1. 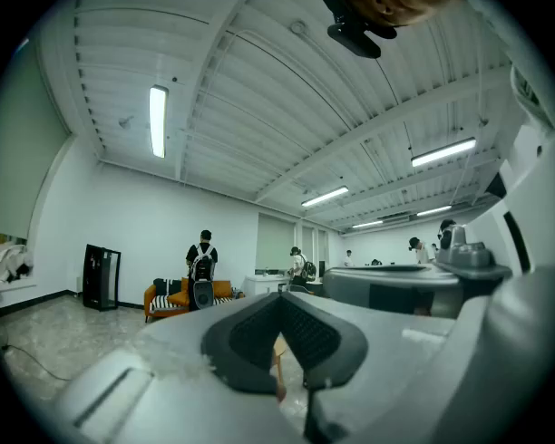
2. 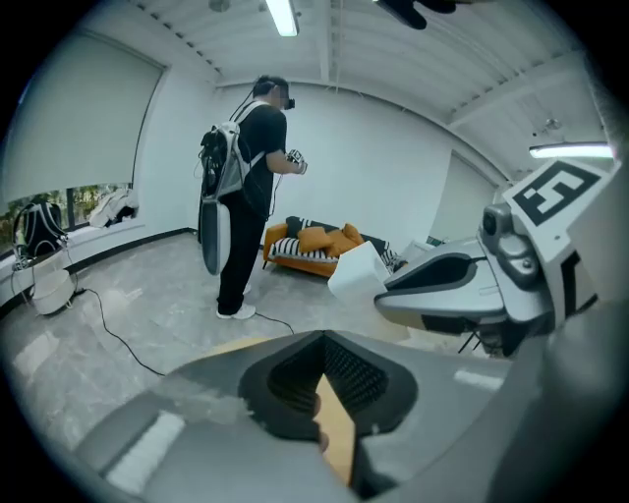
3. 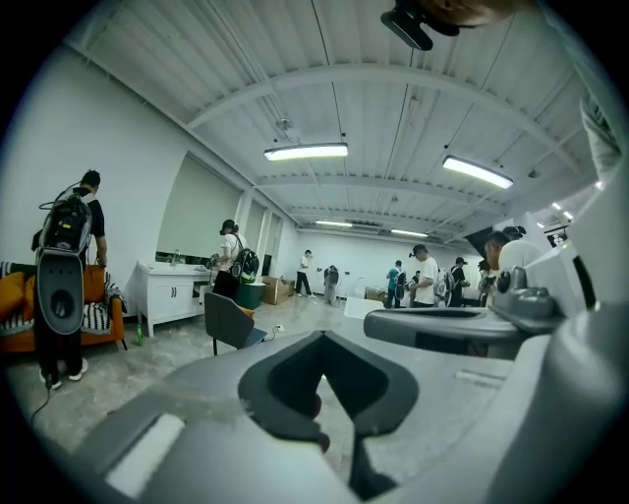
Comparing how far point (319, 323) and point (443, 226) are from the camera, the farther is point (443, 226).
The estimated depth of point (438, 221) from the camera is 3.49 metres.
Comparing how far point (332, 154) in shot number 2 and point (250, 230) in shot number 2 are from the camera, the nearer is point (250, 230) in shot number 2.
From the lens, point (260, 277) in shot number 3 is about 3.58 metres away.
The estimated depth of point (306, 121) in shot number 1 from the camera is 1.52 metres.
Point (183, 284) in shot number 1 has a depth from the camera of 2.06 metres.
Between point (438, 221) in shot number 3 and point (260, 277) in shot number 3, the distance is 5.05 metres.
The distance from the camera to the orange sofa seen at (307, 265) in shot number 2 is 1.63 metres.
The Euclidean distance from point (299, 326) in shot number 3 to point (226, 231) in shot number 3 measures 1.93 metres.
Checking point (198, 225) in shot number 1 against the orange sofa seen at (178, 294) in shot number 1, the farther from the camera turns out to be point (198, 225) in shot number 1.
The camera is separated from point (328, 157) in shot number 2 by 1.80 metres.
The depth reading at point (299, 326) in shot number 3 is 2.48 metres.
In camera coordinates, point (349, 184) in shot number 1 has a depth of 2.81 metres.
